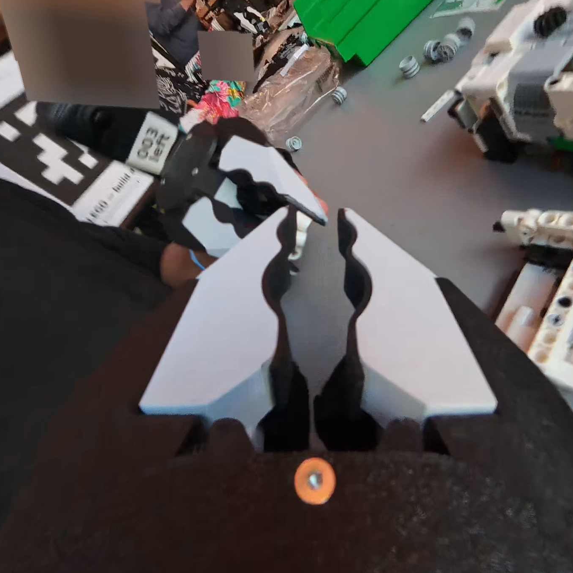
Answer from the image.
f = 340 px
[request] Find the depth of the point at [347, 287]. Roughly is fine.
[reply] 11 centimetres
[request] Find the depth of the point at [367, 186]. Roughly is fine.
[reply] 30 centimetres
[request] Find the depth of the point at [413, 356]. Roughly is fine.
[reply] 7 centimetres
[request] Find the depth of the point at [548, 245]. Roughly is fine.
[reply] 15 centimetres
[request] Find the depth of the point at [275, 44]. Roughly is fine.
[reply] 113 centimetres
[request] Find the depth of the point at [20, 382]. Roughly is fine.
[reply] 26 centimetres
